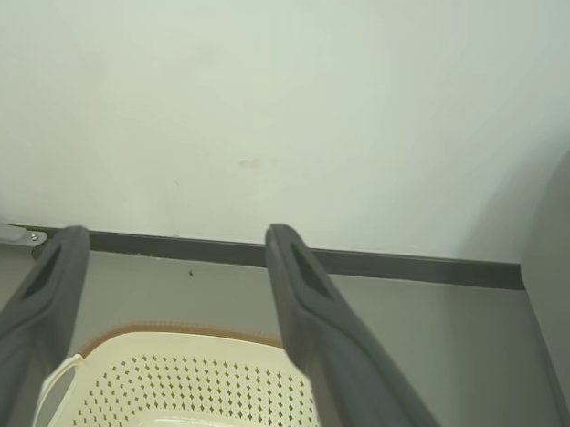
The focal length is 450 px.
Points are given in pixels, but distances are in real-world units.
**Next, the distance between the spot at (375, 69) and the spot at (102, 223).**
It's about 556 mm.

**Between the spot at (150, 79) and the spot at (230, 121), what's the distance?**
Straight line: 135 mm.

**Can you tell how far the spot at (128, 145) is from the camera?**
It's 726 mm away.

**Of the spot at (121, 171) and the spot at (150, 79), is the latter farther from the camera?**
no

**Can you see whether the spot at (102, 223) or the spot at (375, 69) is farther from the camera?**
The more distant is the spot at (102, 223).

